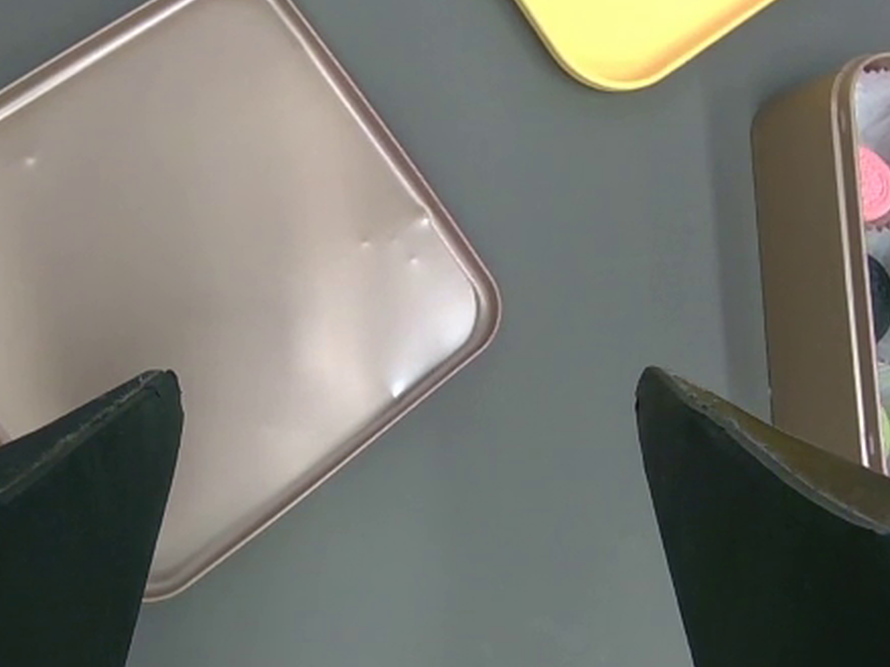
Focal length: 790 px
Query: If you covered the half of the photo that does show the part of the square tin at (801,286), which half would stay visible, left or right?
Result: left
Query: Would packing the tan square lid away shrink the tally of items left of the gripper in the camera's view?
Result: yes
